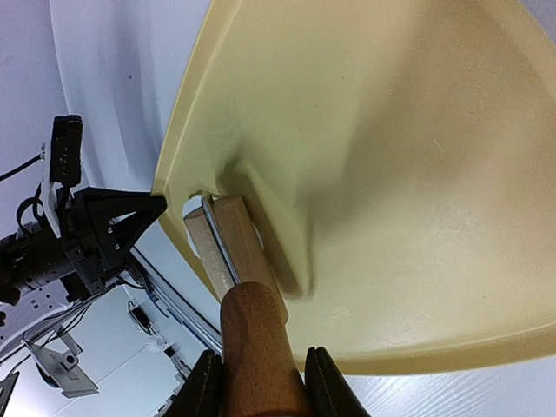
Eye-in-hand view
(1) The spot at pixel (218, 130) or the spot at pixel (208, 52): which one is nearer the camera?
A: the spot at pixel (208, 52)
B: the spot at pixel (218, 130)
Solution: A
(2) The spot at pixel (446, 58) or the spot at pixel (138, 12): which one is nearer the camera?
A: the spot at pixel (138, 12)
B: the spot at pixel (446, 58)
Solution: B
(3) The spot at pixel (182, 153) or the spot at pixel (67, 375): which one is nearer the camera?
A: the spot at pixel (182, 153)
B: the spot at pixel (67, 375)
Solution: A
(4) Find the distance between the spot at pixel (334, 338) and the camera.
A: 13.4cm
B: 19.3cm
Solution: B
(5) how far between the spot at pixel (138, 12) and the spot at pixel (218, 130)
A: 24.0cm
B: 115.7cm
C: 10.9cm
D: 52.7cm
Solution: C
